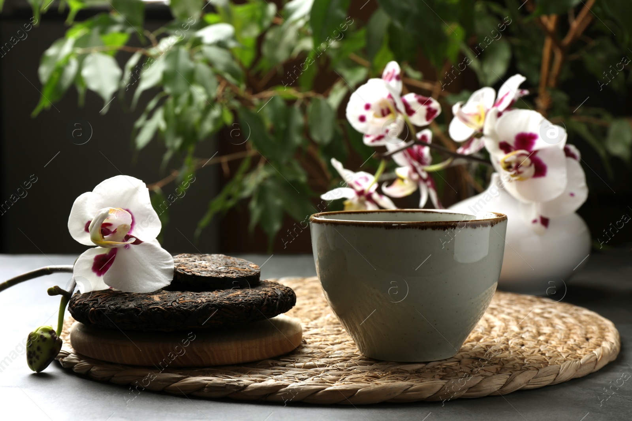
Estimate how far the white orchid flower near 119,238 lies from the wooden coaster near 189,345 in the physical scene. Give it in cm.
7.1 centimeters or so.
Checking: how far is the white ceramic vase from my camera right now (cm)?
Roughly 62.5 centimeters.
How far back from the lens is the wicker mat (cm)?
I'd estimate 42.9 centimeters.
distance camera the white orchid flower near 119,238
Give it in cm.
Roughly 47.0 centimeters from the viewpoint.
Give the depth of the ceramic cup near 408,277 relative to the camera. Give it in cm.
It's roughly 44.4 centimeters from the lens.
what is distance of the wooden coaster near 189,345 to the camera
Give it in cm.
It's roughly 44.4 centimeters from the lens.
